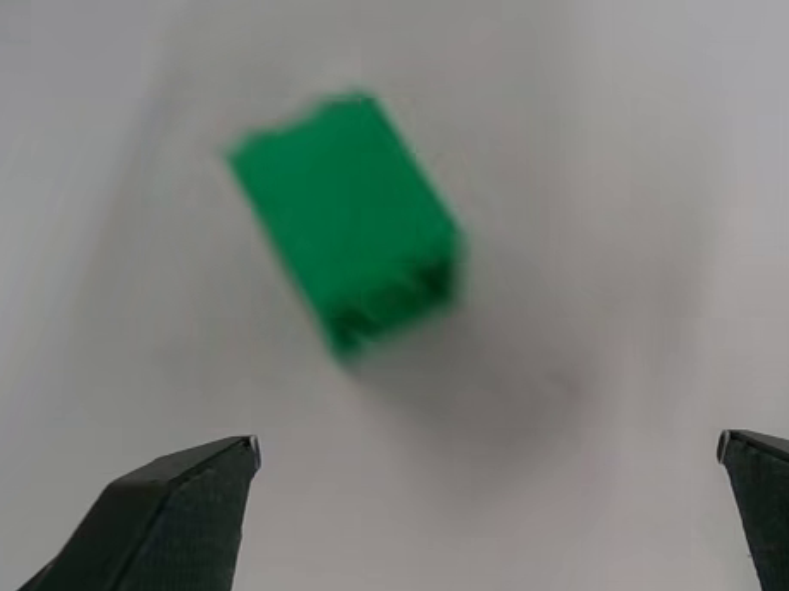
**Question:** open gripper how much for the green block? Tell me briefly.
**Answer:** Best guess: 3.1 cm.

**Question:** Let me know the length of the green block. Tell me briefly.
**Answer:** close to 4.7 cm

